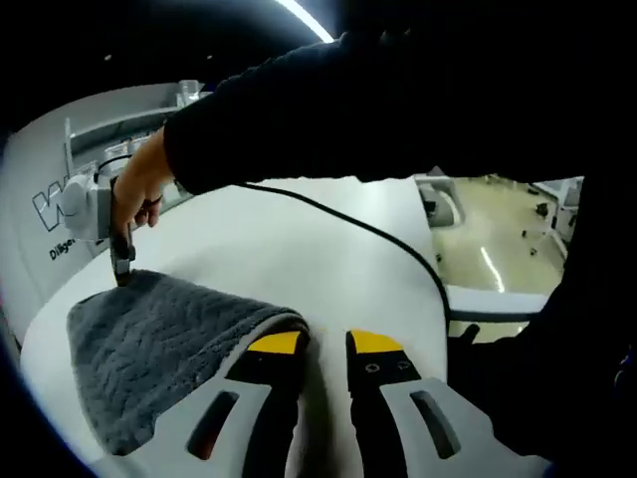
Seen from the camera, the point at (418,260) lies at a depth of 19.1 centimeters.
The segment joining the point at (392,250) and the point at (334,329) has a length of 11.3 centimeters.
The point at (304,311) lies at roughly 16.3 centimeters from the camera.
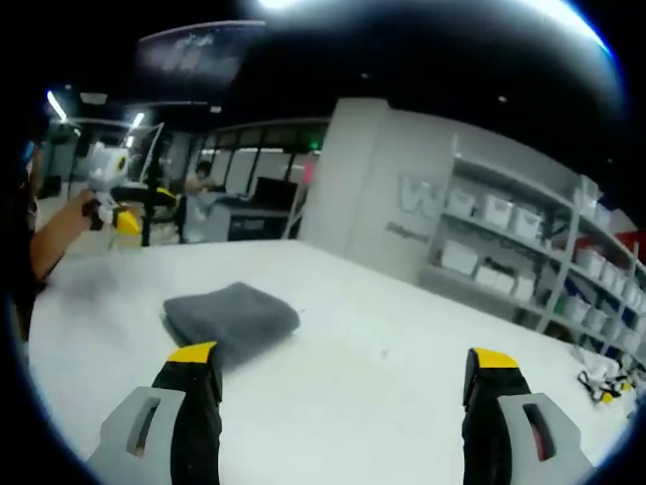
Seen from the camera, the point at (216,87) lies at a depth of 38.0 centimeters.
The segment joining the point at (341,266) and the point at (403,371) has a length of 61.8 centimeters.
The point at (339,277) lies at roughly 77.5 centimeters from the camera.
